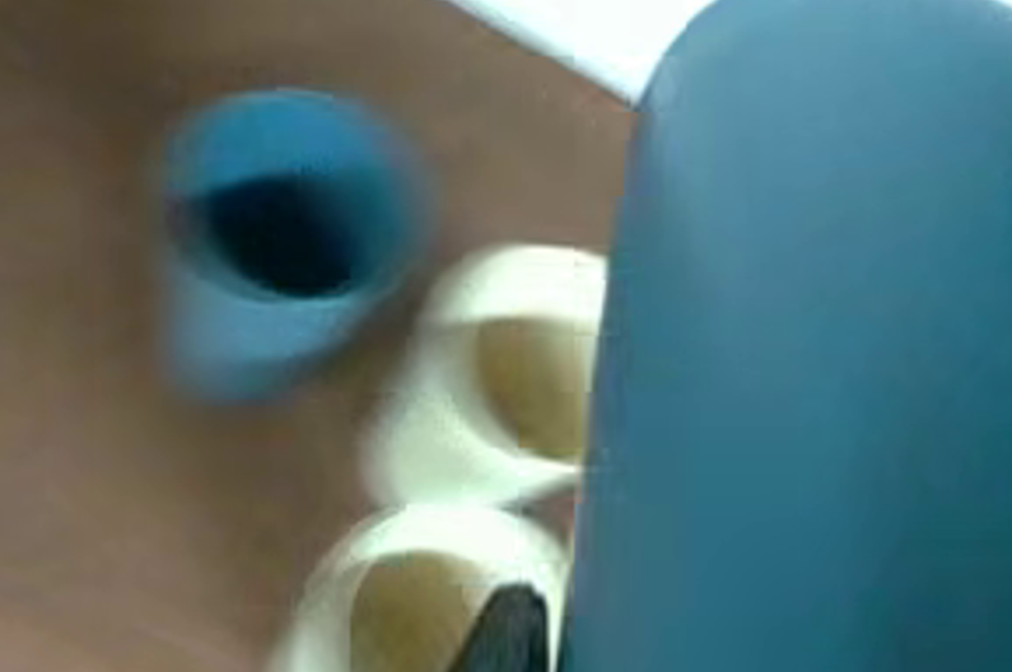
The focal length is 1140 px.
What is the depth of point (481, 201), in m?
0.65
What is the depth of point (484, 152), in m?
0.67
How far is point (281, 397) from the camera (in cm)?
56.5
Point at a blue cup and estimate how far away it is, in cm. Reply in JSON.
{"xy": [299, 225], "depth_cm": 51.0}
